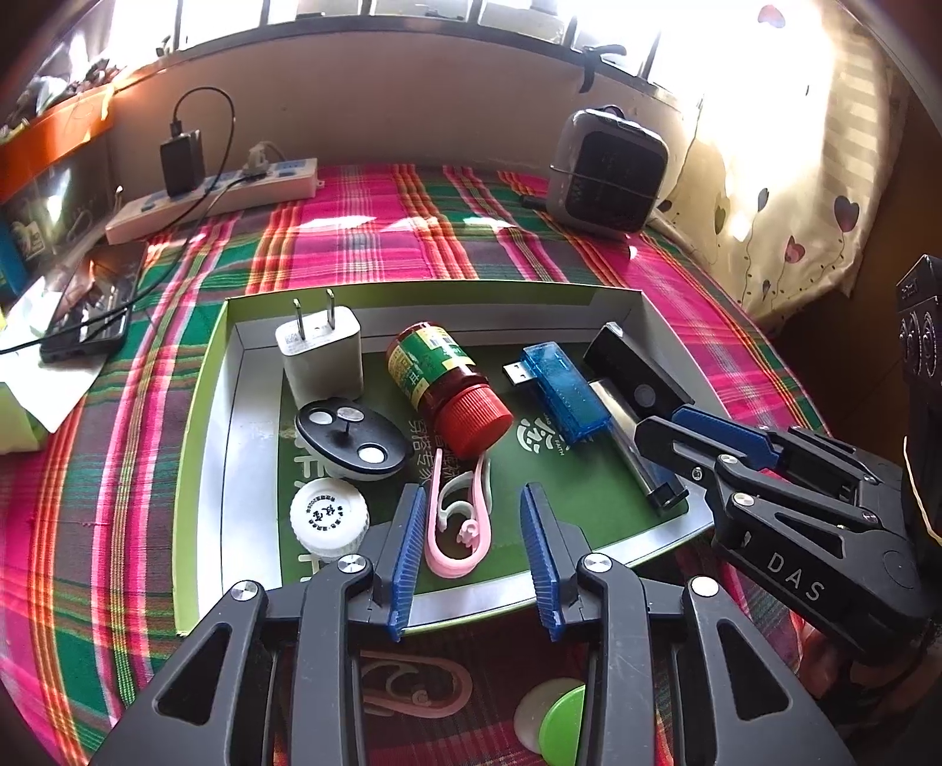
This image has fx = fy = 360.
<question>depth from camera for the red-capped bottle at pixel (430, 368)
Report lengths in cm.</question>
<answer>About 14.3 centimetres.</answer>
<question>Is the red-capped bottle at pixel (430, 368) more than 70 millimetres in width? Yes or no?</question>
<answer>no</answer>
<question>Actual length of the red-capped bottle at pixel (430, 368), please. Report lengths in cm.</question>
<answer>Roughly 6.1 centimetres.</answer>
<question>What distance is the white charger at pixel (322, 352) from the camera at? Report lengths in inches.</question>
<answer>Maybe 5.1 inches.</answer>
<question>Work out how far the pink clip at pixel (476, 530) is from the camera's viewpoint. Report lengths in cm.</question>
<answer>11.8 centimetres from the camera.</answer>
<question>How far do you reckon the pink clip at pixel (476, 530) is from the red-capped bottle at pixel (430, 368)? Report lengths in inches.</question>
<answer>2.5 inches or so.</answer>
